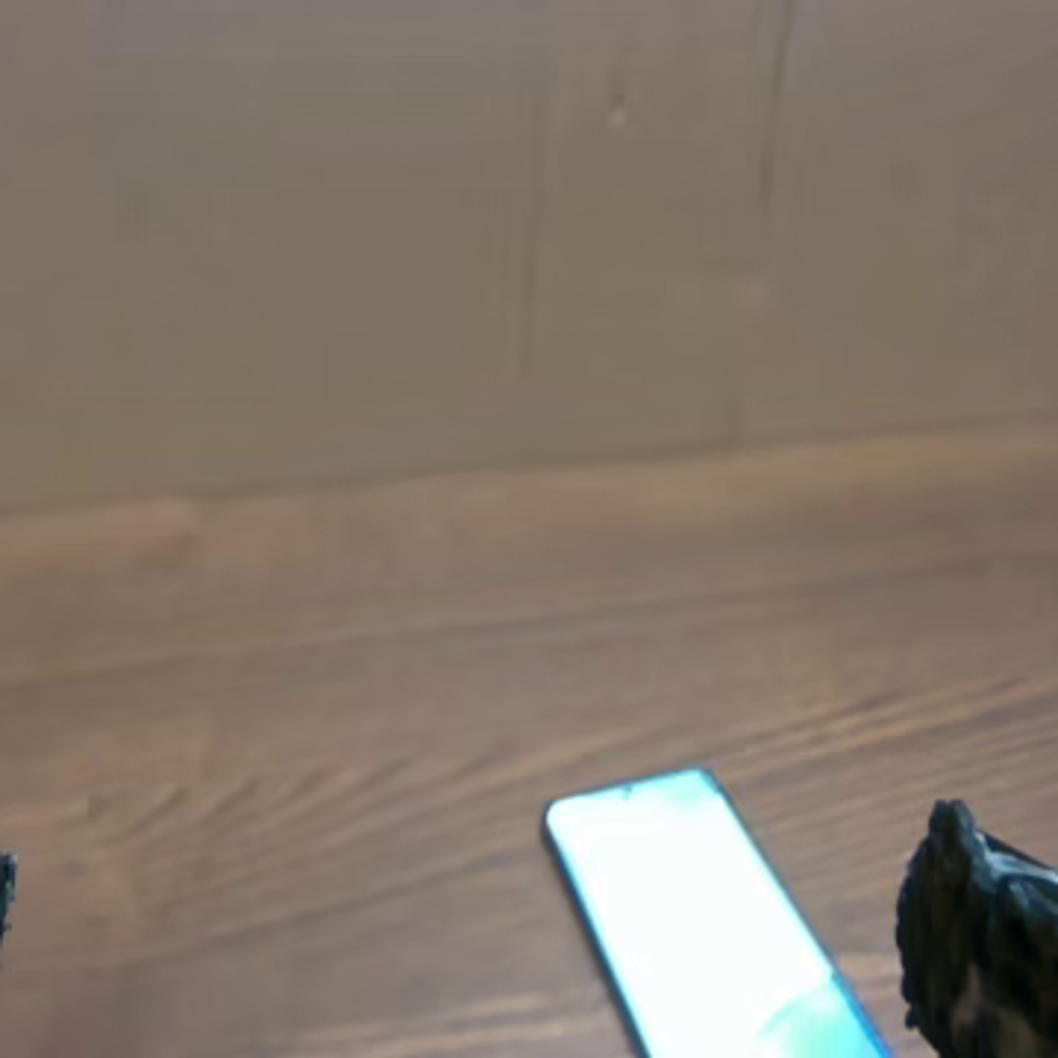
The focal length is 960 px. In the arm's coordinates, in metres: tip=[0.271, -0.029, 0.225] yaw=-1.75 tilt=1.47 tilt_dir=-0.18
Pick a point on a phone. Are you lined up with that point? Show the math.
Phone: pixel (721, 971)
Where the gripper would land if lowered straight down: below the picture
Error right in the picture ≈ 0.092 m
Error up in the picture ≈ 0.139 m
Picture right, in the arm's axes = (cos(yaw), sin(yaw)) = (cos(-1.75), sin(-1.75)) = (-0.178, -0.984)
Picture up, in the arm's axes = (-sin(yaw), cos(yaw)) = (0.984, -0.178)
Move = error right × picture right + error up × picture up = 0.092 × (-0.178, -0.984) + 0.139 × (0.984, -0.178) = (0.120, -0.115) m
Goal = tip + move = (0.271, -0.029) + (0.120, -0.115) = (0.391, -0.144) m
Length of the move = √(0.120² + (-0.115)²) = 0.166 m
Lined up (within 0.02 m)? 0.166 ≥ 0.02, so no
